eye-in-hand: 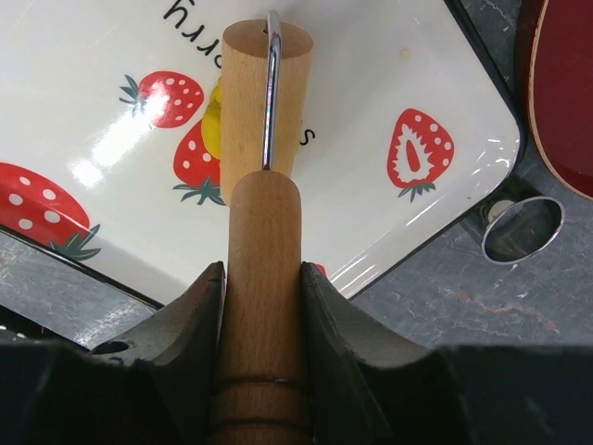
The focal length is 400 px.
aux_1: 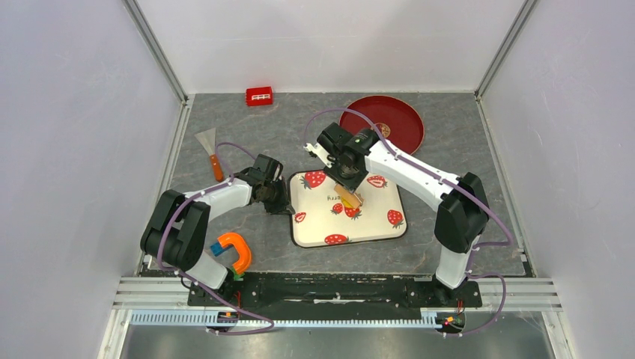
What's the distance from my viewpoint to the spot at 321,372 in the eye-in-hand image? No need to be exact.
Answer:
It's about 8 cm away.
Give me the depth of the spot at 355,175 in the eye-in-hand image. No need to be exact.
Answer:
27 cm or so.
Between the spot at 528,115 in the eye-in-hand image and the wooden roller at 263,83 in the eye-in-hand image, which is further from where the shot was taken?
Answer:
The spot at 528,115 in the eye-in-hand image is further away.
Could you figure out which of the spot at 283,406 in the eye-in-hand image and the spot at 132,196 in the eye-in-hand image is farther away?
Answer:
Looks like the spot at 132,196 in the eye-in-hand image.
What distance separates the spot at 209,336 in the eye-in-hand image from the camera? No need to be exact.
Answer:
Around 9 cm.
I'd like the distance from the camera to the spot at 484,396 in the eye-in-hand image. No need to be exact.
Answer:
Around 3 cm.
